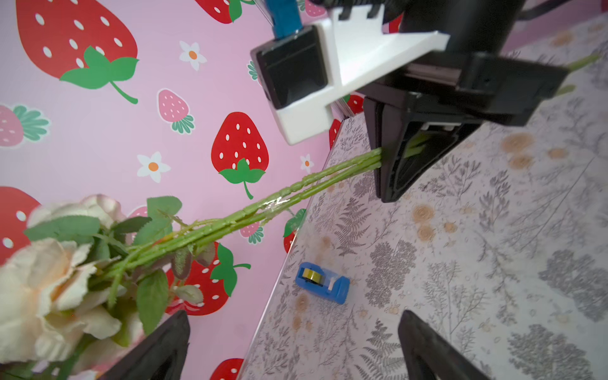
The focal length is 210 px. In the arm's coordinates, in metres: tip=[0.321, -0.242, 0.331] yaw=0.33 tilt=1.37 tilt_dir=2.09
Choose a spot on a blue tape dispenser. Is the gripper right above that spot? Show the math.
Blue tape dispenser: at (324, 282)
Spot straight below the gripper: below the image
Error right in the image ≈ -0.184 m
Error up in the image ≈ 0.176 m
Image right, in the arm's axes = (cos(yaw), sin(yaw)) = (cos(0.33), sin(0.33)) = (0.946, 0.324)
Image up, in the arm's axes = (-sin(yaw), cos(yaw)) = (-0.324, 0.946)
Move = error right * image right + error up * image up = -0.184 * (0.946, 0.324) + 0.176 * (-0.324, 0.946) = (-0.231, 0.107) m
New position = tip + move = (0.321, -0.242) + (-0.231, 0.107) = (0.090, -0.135) m
Length of the move = sqrt((-0.231)^2 + 0.107^2) = 0.255 m
Lined up (within 0.02 m)? 0.255 >= 0.02, so no
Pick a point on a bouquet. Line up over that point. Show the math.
Bouquet: at (87, 292)
Spot straight below the gripper: below the image
Error right in the image ≈ -0.116 m
Error up in the image ≈ 0.025 m
Image right, in the arm's axes = (cos(yaw), sin(yaw)) = (cos(0.33), sin(0.33)) = (0.946, 0.324)
Image up, in the arm's axes = (-sin(yaw), cos(yaw)) = (-0.324, 0.946)
Move = error right * image right + error up * image up = -0.116 * (0.946, 0.324) + 0.025 * (-0.324, 0.946) = (-0.118, -0.014) m
New position = tip + move = (0.321, -0.242) + (-0.118, -0.014) = (0.203, -0.256) m
Length of the move = sqrt((-0.118)^2 + (-0.014)^2) = 0.119 m
Lined up before the move (within 0.02 m)? 0.119 >= 0.02, so no
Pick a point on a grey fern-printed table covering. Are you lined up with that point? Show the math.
Grey fern-printed table covering: at (486, 252)
Spot straight below the gripper: below the image
Error right in the image ≈ 0.085 m
Error up in the image ≈ 0.142 m
Image right, in the arm's axes = (cos(yaw), sin(yaw)) = (cos(0.33), sin(0.33)) = (0.946, 0.324)
Image up, in the arm's axes = (-sin(yaw), cos(yaw)) = (-0.324, 0.946)
Move = error right * image right + error up * image up = 0.085 * (0.946, 0.324) + 0.142 * (-0.324, 0.946) = (0.034, 0.162) m
New position = tip + move = (0.321, -0.242) + (0.034, 0.162) = (0.355, -0.080) m
Length of the move = sqrt(0.034^2 + 0.162^2) = 0.166 m
Lined up (within 0.02 m)? 0.166 >= 0.02, so no
